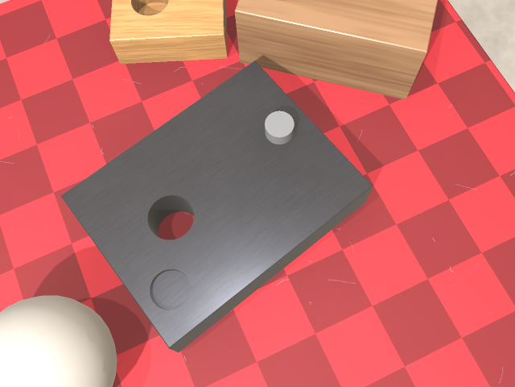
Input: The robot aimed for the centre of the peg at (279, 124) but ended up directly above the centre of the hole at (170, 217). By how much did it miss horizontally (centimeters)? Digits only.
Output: 7.9
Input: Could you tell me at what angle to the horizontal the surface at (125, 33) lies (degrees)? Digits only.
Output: 0
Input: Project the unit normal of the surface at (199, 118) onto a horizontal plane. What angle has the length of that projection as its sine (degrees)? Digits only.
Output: 0
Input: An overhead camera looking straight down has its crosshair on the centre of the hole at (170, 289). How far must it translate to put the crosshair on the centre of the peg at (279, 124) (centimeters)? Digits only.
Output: 10.8
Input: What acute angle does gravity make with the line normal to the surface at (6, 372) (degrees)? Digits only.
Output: 10
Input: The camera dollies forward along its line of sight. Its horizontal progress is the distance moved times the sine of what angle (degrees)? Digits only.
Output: 20
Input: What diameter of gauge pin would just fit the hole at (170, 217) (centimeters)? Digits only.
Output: 2.6
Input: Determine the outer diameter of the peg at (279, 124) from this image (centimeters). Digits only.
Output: 1.7
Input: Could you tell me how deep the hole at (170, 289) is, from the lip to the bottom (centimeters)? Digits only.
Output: 0.3
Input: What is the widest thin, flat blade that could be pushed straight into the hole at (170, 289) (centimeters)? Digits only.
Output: 2.1
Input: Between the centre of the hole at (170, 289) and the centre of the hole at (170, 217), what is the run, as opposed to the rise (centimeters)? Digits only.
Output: 4.0
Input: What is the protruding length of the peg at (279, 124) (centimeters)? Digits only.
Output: 0.9
